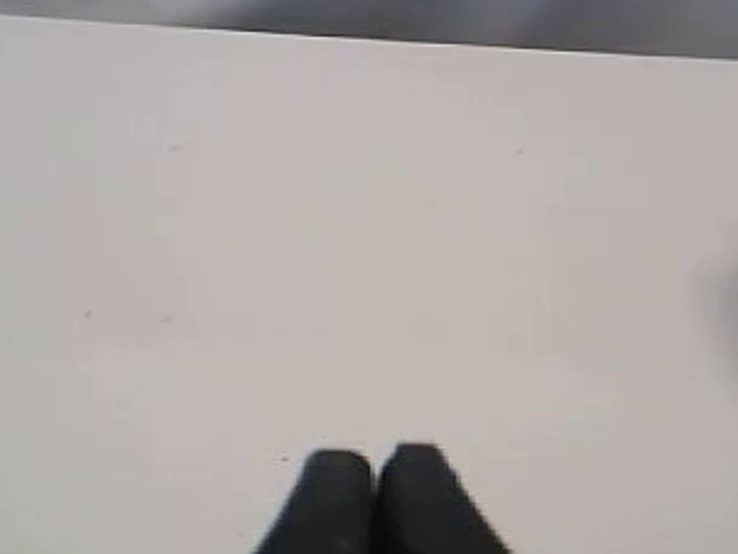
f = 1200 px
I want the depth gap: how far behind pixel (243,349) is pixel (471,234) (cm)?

approximately 7.4 cm

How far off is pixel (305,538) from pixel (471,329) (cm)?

approximately 36.6 cm

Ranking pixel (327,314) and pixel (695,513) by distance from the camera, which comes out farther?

pixel (327,314)

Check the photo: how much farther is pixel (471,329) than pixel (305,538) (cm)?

approximately 36.3 cm

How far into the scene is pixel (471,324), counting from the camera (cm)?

approximately 46.2 cm

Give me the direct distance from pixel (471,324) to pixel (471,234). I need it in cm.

approximately 6.7 cm

